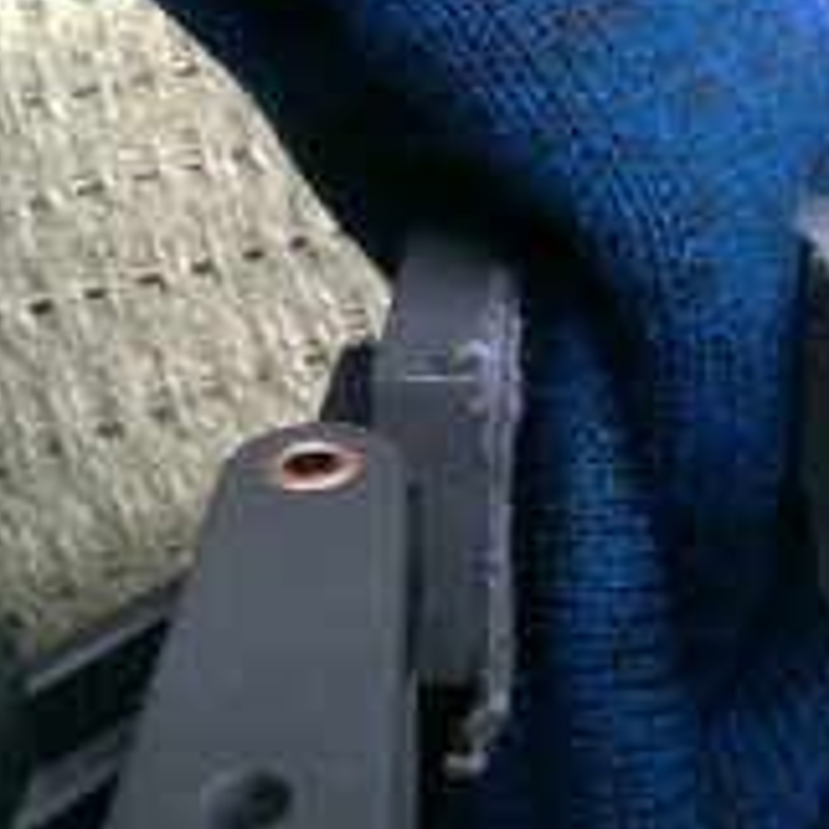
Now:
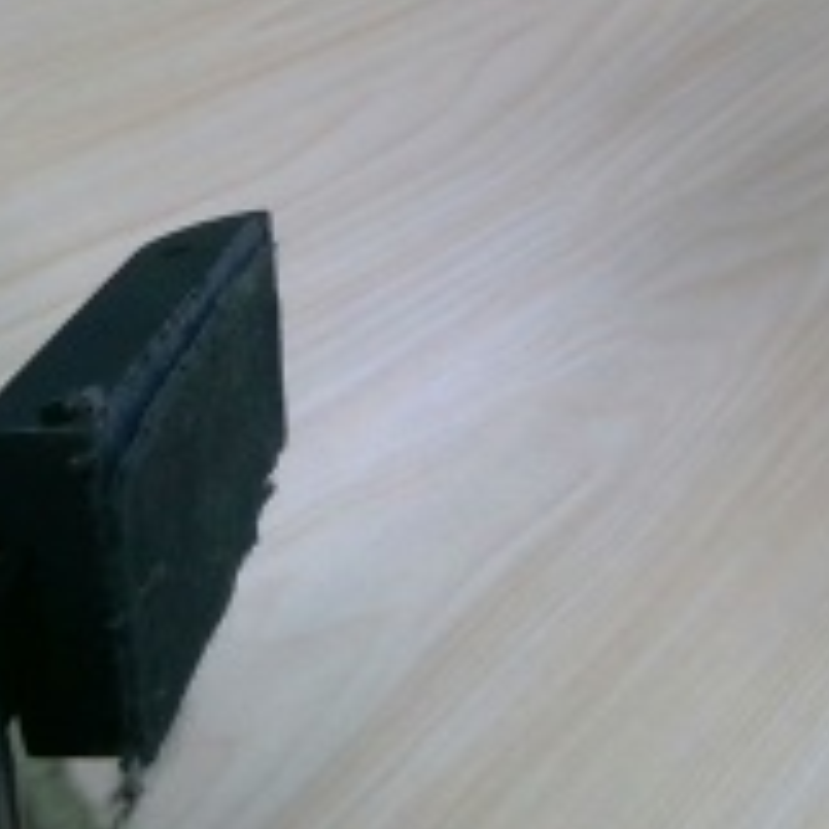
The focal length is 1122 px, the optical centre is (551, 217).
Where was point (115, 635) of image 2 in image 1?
on the gripper
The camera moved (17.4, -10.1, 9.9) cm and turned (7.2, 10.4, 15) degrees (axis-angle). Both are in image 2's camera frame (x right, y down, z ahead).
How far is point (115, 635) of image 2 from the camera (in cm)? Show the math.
Same point in image 1: it moves with the camera, so can't triangulate
Depth ~ 7.0 cm
